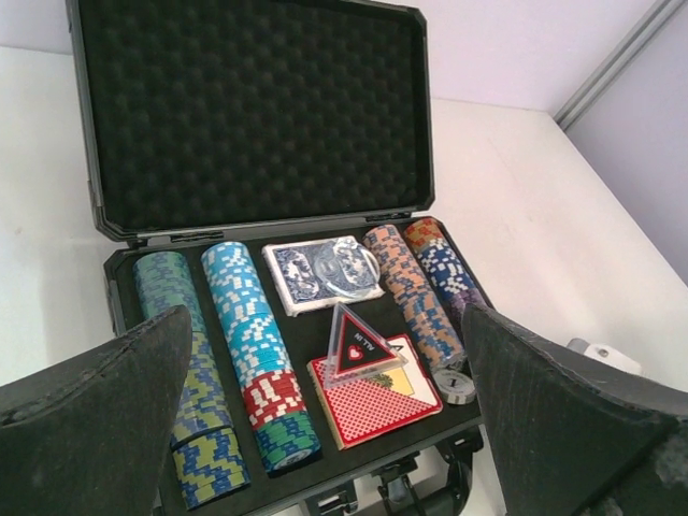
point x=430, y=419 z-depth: 355 mm
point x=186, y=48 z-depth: 377 mm
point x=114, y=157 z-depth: 351 mm
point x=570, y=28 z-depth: 747 mm
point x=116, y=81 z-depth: 351 mm
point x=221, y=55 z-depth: 393 mm
